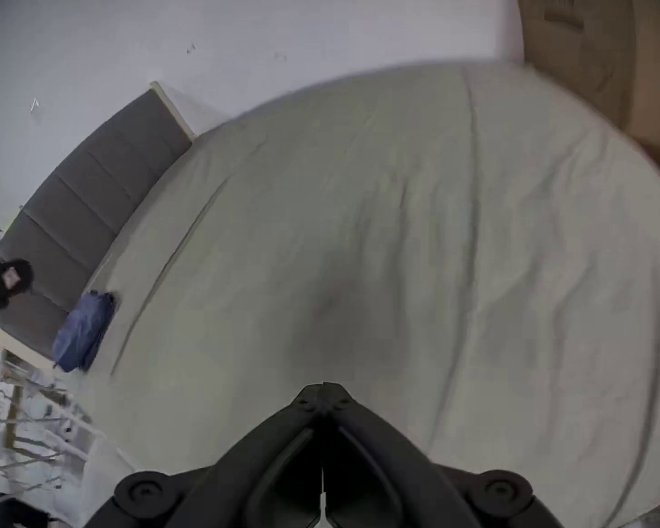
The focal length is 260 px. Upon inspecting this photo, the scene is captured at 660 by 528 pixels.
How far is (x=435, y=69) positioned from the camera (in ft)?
2.068

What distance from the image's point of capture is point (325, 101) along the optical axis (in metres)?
0.671

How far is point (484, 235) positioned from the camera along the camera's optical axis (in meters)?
0.248

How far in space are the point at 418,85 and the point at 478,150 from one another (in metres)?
0.377

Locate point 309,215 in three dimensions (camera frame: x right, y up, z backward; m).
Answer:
(-0.028, 0.068, -0.356)

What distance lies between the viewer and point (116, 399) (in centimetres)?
26.7

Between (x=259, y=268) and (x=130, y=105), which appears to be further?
(x=130, y=105)

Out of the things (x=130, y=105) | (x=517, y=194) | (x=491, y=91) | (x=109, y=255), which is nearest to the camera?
(x=517, y=194)

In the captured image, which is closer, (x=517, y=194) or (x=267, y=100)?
(x=517, y=194)

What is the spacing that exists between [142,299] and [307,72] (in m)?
0.966

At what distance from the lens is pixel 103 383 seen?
295mm

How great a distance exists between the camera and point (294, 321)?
262mm

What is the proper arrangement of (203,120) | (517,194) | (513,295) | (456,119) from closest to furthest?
(513,295) → (517,194) → (456,119) → (203,120)

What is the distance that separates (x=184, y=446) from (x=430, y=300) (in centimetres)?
30.4

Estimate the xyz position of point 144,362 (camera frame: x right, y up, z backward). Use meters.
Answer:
(-0.275, -0.141, -0.296)

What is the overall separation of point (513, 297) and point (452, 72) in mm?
752

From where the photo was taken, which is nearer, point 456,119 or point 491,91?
point 456,119

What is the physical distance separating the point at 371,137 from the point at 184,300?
0.423m

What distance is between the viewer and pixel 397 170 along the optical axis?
13.99 inches

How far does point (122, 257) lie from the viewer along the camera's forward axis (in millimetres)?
548

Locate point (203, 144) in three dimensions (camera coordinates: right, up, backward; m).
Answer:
(-0.512, 0.500, -0.903)

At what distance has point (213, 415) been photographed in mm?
221

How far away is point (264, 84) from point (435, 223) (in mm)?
1005
